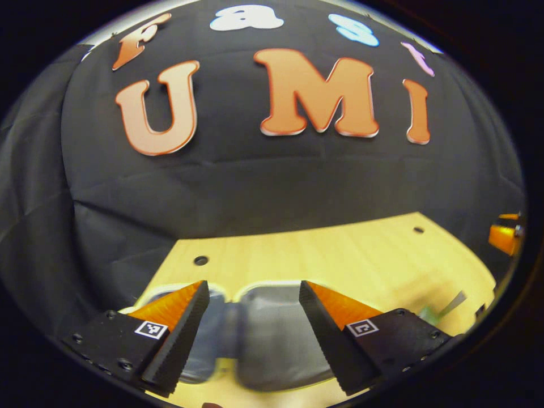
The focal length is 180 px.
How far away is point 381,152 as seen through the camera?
1.808ft

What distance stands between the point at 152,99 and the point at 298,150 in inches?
19.42

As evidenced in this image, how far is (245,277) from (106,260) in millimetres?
668

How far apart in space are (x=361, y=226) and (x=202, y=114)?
2.328ft

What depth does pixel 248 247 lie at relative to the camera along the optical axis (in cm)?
59.2

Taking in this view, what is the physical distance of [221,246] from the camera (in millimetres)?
600

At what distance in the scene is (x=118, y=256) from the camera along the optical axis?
1.829 feet

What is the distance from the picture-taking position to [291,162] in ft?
1.766

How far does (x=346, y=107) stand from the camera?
17.97 inches

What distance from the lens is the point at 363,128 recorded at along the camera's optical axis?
495 millimetres

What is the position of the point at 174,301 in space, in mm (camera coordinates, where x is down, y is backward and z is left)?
(77, -95, 65)

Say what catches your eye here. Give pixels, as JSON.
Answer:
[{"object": "suitcase", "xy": [264, 340]}]

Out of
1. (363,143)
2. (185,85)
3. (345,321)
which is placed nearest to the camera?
(345,321)

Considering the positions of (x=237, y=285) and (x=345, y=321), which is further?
(x=237, y=285)

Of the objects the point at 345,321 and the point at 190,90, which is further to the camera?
the point at 190,90

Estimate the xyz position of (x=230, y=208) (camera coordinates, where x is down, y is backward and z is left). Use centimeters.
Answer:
(1.6, -58.2, 13.4)

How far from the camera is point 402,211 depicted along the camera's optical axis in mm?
680

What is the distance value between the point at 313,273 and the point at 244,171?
392mm
